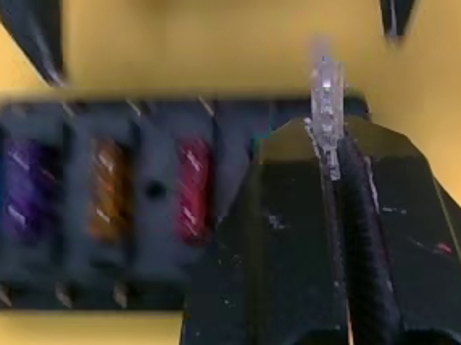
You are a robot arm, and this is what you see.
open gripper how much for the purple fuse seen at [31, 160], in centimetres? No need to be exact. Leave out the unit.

1

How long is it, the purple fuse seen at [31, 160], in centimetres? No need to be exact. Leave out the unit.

2

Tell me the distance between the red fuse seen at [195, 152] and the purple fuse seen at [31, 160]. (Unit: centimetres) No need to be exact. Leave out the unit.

4

